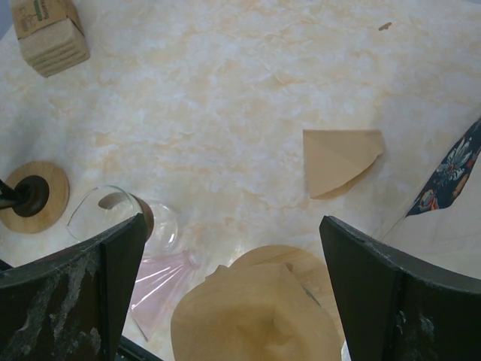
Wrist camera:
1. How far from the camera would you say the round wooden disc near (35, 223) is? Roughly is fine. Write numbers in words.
Forty-six centimetres.
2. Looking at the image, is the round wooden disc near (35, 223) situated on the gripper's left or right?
Left.
